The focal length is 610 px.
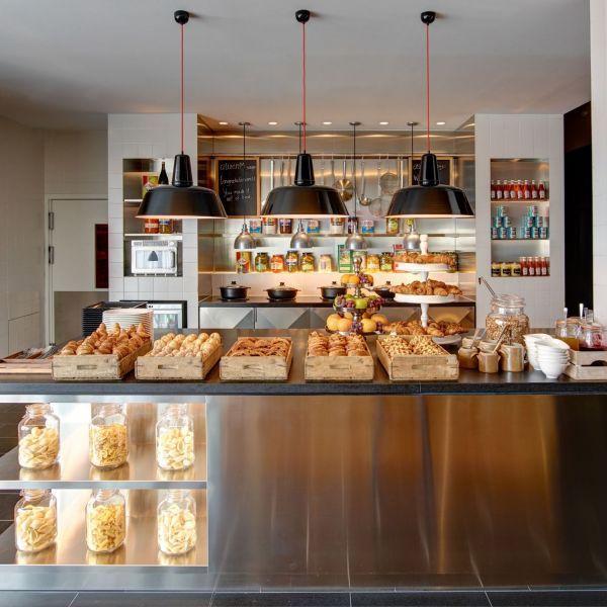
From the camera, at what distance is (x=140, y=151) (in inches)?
240

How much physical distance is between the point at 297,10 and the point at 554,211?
12.5 ft

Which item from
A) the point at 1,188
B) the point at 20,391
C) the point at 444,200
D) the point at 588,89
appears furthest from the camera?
the point at 1,188

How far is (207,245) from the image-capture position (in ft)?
21.7

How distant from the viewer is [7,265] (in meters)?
6.50

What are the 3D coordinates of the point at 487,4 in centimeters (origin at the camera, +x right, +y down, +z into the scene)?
(105, -170, 348)

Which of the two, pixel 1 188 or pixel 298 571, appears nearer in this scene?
pixel 298 571

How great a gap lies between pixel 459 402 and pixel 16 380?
1782 mm

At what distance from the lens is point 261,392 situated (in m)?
2.43

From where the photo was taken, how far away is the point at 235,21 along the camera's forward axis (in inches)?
146

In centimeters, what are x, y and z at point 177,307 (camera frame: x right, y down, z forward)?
(-127, 4, 615)

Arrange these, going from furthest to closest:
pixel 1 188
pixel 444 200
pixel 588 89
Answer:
1. pixel 1 188
2. pixel 588 89
3. pixel 444 200

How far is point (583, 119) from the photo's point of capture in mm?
5777

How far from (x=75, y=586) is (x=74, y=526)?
27 centimetres

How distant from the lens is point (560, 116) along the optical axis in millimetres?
6113

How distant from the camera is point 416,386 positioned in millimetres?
2404

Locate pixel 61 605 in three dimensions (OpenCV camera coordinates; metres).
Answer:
(-0.96, 1.20, 2.42)

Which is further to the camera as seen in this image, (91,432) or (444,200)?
(444,200)

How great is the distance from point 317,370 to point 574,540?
4.17ft

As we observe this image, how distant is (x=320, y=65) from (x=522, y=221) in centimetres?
299

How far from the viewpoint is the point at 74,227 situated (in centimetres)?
734

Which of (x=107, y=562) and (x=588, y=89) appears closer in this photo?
(x=107, y=562)

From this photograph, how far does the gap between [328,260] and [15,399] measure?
483 cm
